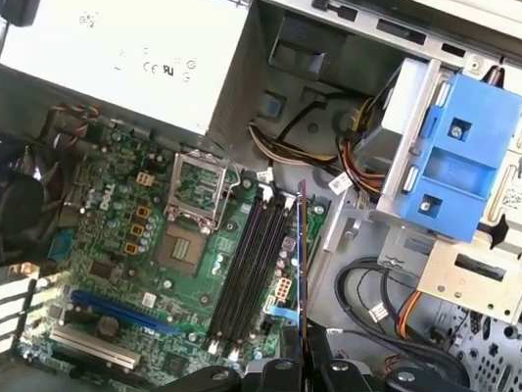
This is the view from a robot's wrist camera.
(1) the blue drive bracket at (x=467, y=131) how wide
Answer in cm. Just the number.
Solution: 4.3
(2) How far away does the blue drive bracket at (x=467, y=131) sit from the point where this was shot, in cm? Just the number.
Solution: 20.6
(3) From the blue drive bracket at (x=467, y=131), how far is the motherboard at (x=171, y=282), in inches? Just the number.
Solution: 11.1
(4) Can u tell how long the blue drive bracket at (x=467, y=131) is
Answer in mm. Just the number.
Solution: 82
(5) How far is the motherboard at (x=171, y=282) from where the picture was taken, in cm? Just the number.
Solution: 37.1
